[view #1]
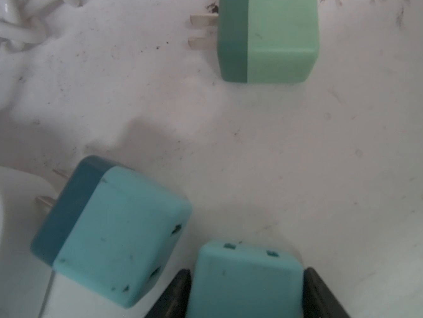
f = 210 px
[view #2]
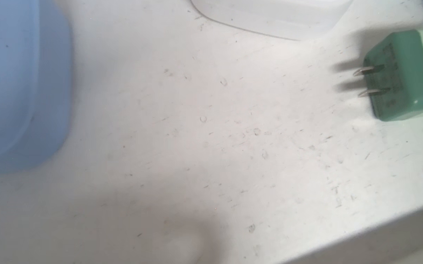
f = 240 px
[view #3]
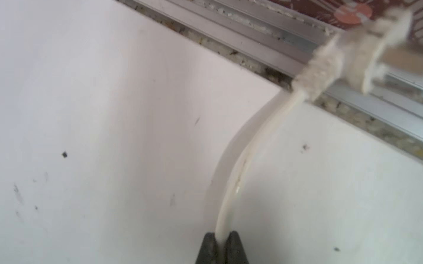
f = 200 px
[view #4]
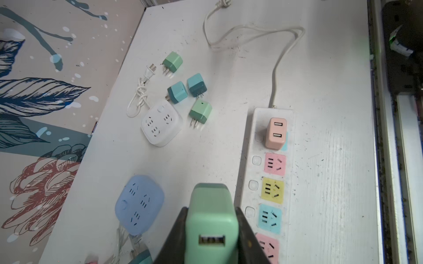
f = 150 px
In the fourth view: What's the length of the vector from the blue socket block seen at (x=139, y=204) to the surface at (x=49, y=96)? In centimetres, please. Around 39.2 centimeters.
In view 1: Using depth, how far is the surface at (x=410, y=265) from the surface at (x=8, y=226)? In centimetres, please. The distance is about 16.7 centimeters.
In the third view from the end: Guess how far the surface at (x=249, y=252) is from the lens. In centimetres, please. Its depth is about 12.0 centimeters.
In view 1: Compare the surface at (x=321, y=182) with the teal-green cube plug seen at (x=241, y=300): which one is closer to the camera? That would be the teal-green cube plug seen at (x=241, y=300).
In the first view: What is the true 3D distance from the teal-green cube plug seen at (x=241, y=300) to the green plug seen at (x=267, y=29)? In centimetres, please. Around 10.2 centimeters.
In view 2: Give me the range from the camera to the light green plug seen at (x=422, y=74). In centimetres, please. The light green plug seen at (x=422, y=74) sits about 11.7 centimeters away.
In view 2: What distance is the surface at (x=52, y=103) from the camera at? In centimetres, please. It's about 11.9 centimeters away.
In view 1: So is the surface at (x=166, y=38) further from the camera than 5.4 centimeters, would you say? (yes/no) yes
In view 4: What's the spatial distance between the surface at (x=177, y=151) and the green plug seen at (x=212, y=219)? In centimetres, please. Roughly 31.4 centimeters in a straight line.
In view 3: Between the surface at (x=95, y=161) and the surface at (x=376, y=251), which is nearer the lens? The surface at (x=376, y=251) is closer to the camera.
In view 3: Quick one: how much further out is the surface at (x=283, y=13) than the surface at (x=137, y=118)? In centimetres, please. By about 2.7 centimeters.
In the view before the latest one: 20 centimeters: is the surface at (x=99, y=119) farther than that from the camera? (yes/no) no
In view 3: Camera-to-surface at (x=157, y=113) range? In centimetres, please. Around 11.9 centimeters.
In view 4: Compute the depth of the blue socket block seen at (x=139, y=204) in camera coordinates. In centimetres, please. Its depth is about 32.4 centimeters.
